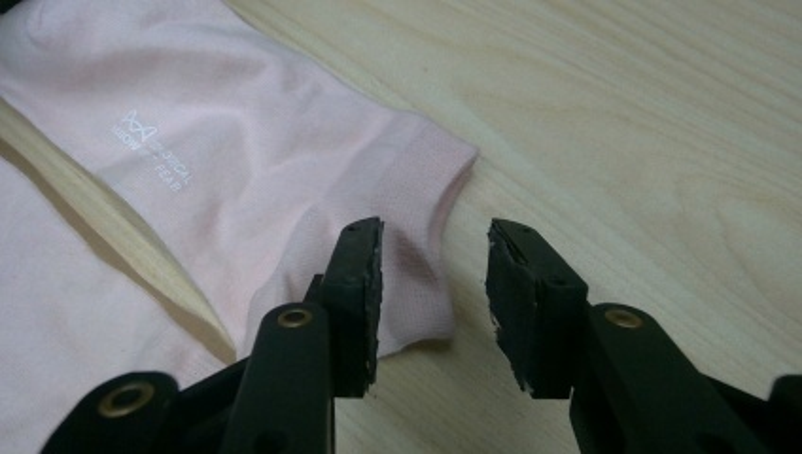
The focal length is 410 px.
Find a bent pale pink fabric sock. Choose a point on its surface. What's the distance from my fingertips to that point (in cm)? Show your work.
Where the fingertips would meet: at (432, 250), depth: about 11.2 cm
Bent pale pink fabric sock: at (248, 154), depth: about 13.8 cm
Forward = object depth - fingertip depth = 13.8 - 11.2 = 2.6 cm
Right of the fingertips: about -6.0 cm
Down from the fingertips: about -3.1 cm
Total distance = sqrt(forward^2 + right^2 + down^2) = sqrt(2.6^2 + (-6.0)^2 + (-3.1)^2) = 7.2 cm
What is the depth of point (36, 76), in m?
0.15
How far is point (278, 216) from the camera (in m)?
0.13
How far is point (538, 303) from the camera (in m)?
0.07
